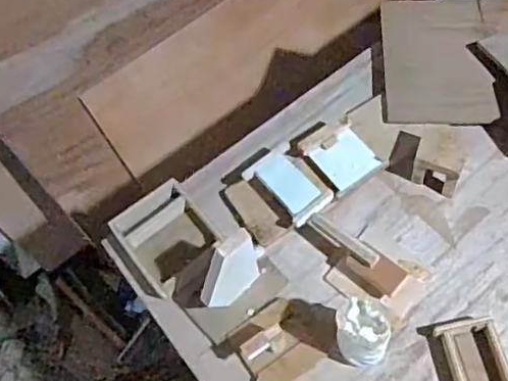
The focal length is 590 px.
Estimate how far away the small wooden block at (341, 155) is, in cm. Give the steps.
Opposite edges: (318, 129), (363, 181)
Real size ~ 10.6 cm
Size in the image = sqrt((363 - 318)**2 + (181 - 129)**2) = 69 px
Depth = focal length * real size / size in the image = 590 * 10.6 / 69 = 90.6 cm
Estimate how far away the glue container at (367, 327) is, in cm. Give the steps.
Opposite edges: (363, 297), (363, 367)
Real size ~ 8.6 cm
Size in the image = 367 - 297 = 70 px
Depth = focal length * real size / size in the image = 590 * 8.6 / 70 = 72.5 cm
